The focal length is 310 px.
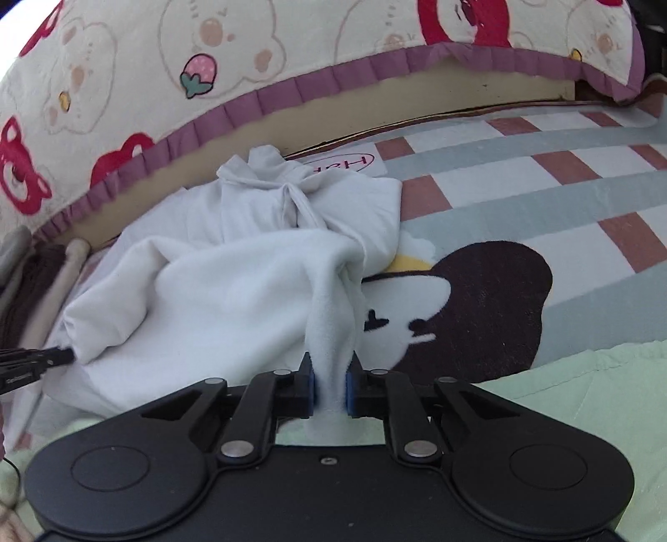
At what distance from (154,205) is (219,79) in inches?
10.91

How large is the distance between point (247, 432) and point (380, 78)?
0.49m

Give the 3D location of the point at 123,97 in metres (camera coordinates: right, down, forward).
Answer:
(-0.341, -0.327, 0.359)

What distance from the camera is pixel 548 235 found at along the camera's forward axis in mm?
224

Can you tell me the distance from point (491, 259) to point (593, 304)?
0.09 meters

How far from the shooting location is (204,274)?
19.4cm

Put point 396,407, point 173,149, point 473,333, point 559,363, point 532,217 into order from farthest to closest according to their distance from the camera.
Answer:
point 173,149 > point 532,217 > point 473,333 > point 559,363 > point 396,407

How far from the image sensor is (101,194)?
485mm

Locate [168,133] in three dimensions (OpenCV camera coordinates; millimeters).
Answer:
(-269, -270, 425)

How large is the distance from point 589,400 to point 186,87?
591 millimetres

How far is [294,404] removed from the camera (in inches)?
3.65

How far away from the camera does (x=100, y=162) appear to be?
43.5cm

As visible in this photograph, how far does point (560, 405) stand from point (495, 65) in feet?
1.64

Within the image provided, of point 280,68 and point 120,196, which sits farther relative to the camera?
point 120,196

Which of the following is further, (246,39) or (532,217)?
(246,39)

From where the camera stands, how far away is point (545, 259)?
211 mm

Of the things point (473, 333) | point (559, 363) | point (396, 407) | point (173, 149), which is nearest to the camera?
point (396, 407)

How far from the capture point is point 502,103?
419 millimetres

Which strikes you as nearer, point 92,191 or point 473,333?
point 473,333

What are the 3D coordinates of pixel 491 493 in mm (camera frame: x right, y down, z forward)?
(29, 35, 42)

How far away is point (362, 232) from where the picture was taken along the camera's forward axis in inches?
10.40

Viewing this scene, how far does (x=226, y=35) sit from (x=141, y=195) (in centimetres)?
33.5

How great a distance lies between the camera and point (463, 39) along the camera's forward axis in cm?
29.7
